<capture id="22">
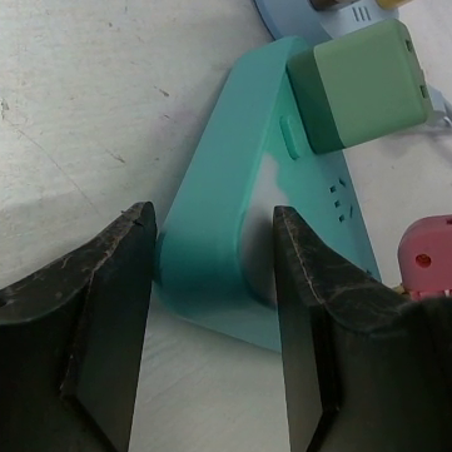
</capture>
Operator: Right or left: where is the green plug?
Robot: right
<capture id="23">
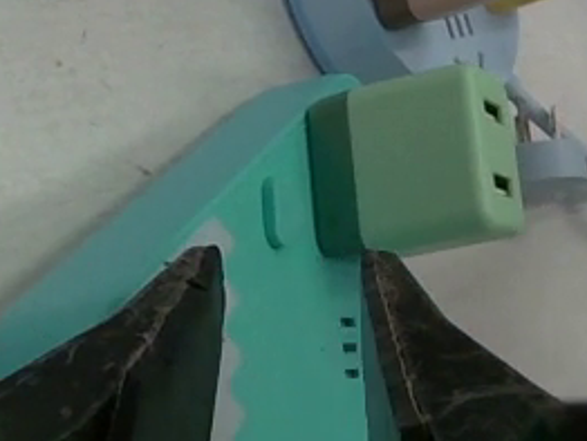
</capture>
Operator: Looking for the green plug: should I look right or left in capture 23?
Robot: right
